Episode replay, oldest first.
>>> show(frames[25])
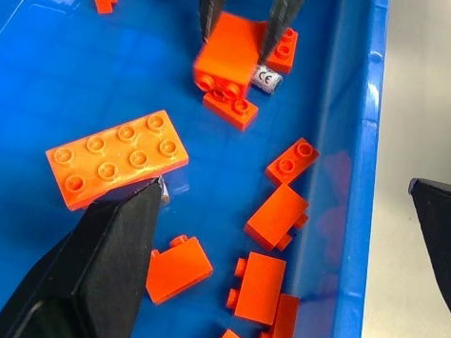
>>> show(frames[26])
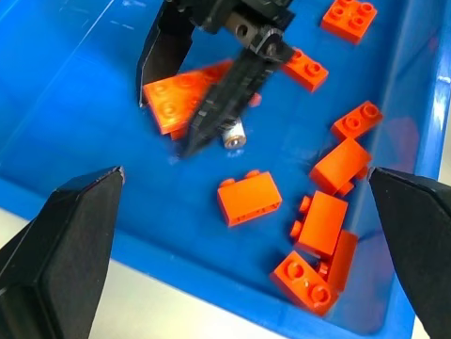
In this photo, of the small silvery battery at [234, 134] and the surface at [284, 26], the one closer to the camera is the surface at [284, 26].
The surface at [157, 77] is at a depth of 213 millimetres.
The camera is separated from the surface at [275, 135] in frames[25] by 211 millimetres.
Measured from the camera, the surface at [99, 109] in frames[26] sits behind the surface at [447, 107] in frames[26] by 47 millimetres.
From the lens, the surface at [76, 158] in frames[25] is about 175 millimetres away.
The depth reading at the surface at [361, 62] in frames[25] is 178 millimetres.
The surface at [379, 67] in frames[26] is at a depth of 241 millimetres.
